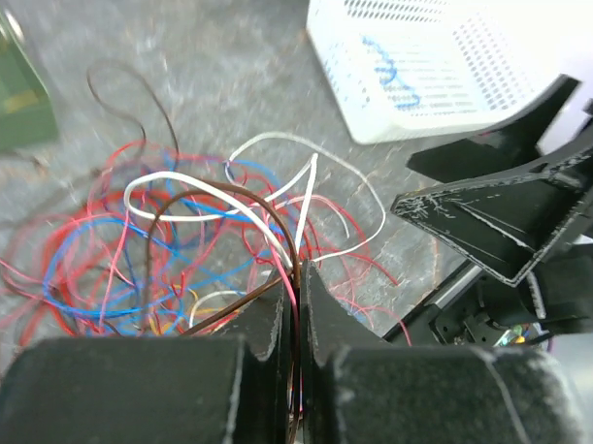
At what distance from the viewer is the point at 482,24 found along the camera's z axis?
0.588 m

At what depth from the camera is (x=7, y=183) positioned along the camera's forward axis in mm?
314

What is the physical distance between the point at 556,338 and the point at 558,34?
0.439 m

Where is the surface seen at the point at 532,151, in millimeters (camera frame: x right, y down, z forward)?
(173, -52, 274)

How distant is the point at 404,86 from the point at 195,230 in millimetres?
375

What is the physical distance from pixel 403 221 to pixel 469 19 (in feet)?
1.252

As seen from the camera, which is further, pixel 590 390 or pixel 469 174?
pixel 590 390

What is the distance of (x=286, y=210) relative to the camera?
407 mm

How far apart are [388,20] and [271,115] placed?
0.281 meters

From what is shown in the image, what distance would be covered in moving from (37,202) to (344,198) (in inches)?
11.80

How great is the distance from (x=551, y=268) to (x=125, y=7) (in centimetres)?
52.2

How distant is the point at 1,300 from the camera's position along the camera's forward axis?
0.934 feet

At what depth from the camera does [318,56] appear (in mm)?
499

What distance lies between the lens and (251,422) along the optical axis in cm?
4.8

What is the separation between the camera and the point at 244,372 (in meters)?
0.038

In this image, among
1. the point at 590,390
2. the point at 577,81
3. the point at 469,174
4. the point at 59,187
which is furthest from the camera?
the point at 590,390

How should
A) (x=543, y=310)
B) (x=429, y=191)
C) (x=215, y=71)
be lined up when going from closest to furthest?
1. (x=429, y=191)
2. (x=543, y=310)
3. (x=215, y=71)

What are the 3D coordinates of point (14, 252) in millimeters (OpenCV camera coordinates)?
(-222, 24, 299)

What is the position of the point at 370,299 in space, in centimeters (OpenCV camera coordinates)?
(8.0, 8.3, 40.9)

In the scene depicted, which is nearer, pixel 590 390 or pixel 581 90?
pixel 590 390

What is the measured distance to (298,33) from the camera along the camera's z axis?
1.674 ft

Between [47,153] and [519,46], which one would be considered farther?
[519,46]

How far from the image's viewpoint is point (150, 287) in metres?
0.327
